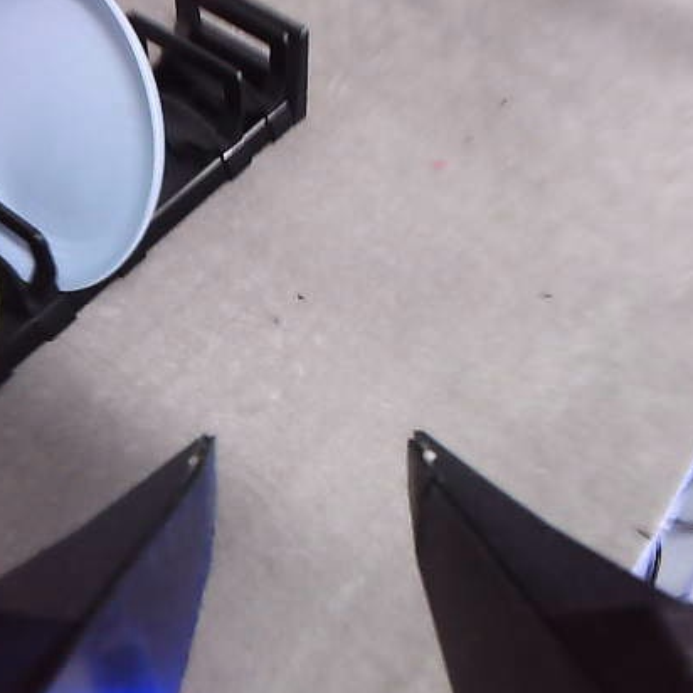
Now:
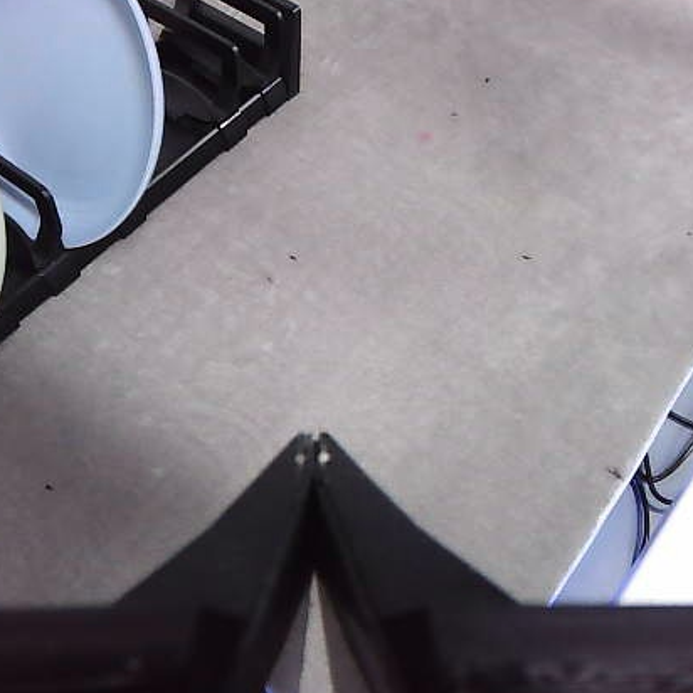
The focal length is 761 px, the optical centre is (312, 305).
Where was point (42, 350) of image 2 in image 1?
[37, 401]
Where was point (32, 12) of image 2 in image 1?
[24, 42]
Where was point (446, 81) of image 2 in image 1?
[460, 103]
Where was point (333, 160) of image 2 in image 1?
[342, 190]
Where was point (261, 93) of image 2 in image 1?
[266, 118]
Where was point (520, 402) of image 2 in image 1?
[542, 456]
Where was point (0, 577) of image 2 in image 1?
out of view
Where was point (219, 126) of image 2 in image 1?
[222, 156]
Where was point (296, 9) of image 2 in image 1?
[303, 29]
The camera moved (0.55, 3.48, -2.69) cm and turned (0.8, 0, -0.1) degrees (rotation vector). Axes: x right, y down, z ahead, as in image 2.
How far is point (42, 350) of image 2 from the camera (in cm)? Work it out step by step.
Match in image 1: (37, 401)
Lens distortion: small
Without the rotation = (37, 401) rotated by (-0.8, 0, 0.1) degrees = (36, 411)
Parallax in y = 411 − 350 = 61 px
Pixels from centre = 411 − 305 = 106 px
Depth = (focal length × move down − pixels from centre × move ahead) ÷ parallax = (761 × 3.48 − 106 × (-2.69)) ÷ 61 = (2648.28 − (-285.14)) ÷ 61 = 2933.42 ÷ 61 = 48.1 cm
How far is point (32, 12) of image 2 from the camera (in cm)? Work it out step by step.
Match in image 1: (24, 42)
Lens distortion: small
Without the rotation = (24, 42) rotated by (-0.8, 0, 0.1) degrees = (26, 53)
Parallax in y = 53 − 12 = 41 px
Pixels from centre = 53 − 305 = -252 px
Depth = (focal length × move down − pixels from centre × move ahead) ÷ parallax = (761 × 3.48 − (-252) × (-2.69)) ÷ 41 = (2648.28 − 677.88) ÷ 41 = 1970.4 ÷ 41 = 48.1 cm
